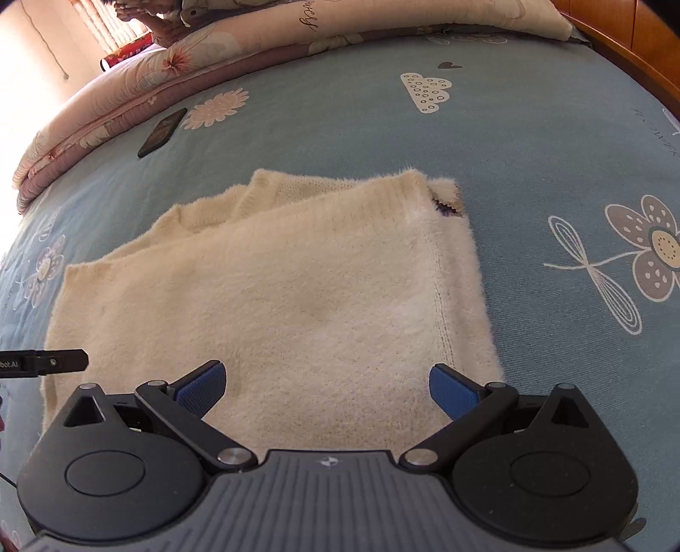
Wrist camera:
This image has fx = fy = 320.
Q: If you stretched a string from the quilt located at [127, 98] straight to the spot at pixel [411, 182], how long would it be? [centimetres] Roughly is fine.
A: 81 centimetres
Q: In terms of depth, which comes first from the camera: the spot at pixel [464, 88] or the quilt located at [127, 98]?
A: the spot at pixel [464, 88]
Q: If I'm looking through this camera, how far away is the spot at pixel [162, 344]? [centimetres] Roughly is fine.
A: 22 centimetres
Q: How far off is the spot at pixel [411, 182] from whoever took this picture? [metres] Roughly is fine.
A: 0.24 metres
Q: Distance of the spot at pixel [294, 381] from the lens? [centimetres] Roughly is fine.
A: 18 centimetres
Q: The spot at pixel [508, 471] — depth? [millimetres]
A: 50 millimetres
